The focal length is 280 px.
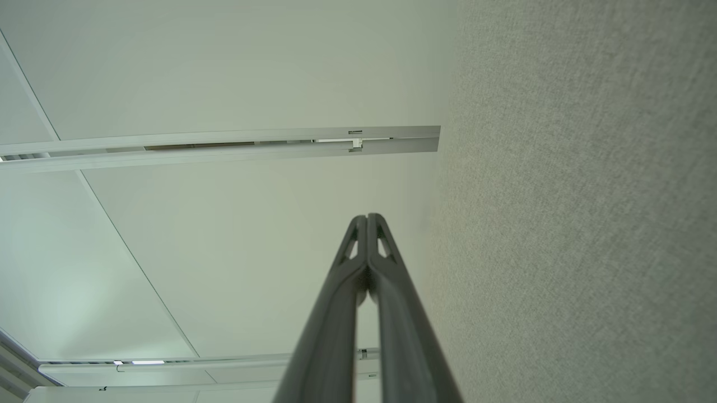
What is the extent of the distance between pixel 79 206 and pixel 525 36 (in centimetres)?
113.8

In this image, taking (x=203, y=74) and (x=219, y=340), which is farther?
(x=219, y=340)

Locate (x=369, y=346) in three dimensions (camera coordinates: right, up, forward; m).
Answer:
(0.049, -0.642, 1.207)

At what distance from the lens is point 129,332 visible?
3.726 feet

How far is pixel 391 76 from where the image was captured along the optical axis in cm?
64.2

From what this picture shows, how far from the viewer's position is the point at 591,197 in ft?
0.47

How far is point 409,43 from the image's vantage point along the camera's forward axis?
60.5 cm

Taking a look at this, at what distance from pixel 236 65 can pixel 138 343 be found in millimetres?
1301

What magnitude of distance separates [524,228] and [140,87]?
82.2 centimetres

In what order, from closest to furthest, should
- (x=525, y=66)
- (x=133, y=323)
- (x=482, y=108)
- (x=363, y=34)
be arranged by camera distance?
1. (x=525, y=66)
2. (x=482, y=108)
3. (x=363, y=34)
4. (x=133, y=323)

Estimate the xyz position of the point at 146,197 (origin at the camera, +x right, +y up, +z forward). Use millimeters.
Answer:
(-624, 7, 795)

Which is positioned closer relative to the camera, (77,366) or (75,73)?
(75,73)

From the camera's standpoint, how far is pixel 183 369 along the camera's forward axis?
4.206 feet

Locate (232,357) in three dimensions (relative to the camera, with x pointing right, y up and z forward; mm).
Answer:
(-589, -732, 1264)

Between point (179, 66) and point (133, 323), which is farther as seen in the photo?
point (133, 323)

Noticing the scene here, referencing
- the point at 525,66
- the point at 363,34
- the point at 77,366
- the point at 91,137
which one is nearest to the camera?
the point at 525,66

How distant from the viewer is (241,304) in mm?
1066

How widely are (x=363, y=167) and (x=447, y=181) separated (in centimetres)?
43.9

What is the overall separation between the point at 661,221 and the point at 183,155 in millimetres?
861

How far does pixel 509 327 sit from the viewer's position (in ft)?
0.73

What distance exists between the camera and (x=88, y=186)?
0.76 m

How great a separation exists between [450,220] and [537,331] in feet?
0.53

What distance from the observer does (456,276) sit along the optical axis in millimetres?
325
